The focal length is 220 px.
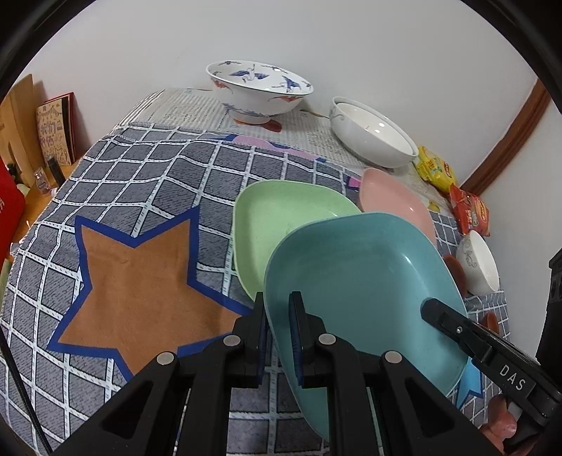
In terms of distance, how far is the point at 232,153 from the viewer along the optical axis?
23.9 centimetres

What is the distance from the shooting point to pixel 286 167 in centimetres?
25.5

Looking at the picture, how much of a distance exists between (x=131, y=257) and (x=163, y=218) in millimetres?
46

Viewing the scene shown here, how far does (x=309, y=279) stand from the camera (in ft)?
0.47

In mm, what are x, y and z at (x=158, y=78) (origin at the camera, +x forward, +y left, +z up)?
(313, 261, 363)

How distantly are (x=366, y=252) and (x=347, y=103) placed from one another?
384 mm

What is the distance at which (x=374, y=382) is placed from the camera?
6.2 cm

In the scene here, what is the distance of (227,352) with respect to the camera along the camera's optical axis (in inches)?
2.78

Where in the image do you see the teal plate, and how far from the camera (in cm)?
[358, 281], 15.0 cm

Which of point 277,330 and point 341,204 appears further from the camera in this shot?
point 341,204

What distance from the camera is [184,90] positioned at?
0.34 metres

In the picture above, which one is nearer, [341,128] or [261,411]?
[261,411]

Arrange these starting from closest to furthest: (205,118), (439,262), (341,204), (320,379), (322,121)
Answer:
(320,379), (439,262), (341,204), (205,118), (322,121)

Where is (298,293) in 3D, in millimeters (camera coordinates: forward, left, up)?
(115, -11, -26)

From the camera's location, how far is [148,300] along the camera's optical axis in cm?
13.7

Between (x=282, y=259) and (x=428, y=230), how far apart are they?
0.882ft

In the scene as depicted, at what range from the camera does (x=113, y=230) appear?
140 millimetres

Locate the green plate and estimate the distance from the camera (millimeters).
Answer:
[281, 214], 224 millimeters

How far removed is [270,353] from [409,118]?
585mm
